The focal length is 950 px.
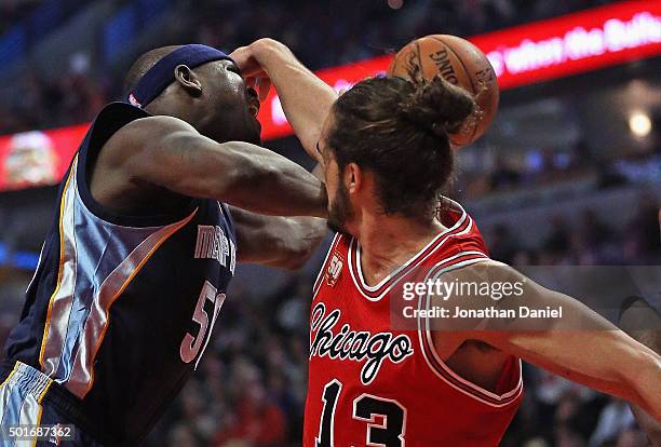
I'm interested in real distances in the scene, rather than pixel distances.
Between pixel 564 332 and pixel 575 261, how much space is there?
21.1ft

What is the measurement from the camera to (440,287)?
7.80 feet

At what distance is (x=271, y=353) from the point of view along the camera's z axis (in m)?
9.55

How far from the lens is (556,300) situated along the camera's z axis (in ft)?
7.29

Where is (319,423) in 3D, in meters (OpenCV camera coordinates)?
(-0.03, 0.53, 2.55)

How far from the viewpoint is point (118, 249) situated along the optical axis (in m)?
2.91

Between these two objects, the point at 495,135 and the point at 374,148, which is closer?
the point at 374,148

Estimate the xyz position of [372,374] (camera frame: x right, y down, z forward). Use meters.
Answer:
(0.11, 0.38, 2.44)

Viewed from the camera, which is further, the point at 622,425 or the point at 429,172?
the point at 622,425

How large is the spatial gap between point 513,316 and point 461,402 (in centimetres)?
28

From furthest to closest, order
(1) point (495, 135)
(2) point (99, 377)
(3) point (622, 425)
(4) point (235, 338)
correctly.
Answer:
1. (1) point (495, 135)
2. (4) point (235, 338)
3. (3) point (622, 425)
4. (2) point (99, 377)

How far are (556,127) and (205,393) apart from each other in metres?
6.35

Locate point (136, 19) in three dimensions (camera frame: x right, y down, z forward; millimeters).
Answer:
(-3252, -3415, 16016)

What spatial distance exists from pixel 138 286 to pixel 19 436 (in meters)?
0.57

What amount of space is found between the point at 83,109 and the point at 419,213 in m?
12.3

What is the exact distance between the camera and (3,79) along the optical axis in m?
16.2

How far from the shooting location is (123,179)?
289 cm

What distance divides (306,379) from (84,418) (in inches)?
244

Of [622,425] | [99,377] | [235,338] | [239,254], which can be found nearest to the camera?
[99,377]

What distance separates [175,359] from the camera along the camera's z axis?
118 inches

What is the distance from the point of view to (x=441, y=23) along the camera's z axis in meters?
10.8

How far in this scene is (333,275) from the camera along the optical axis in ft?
8.94

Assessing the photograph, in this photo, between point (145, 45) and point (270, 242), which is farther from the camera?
point (145, 45)
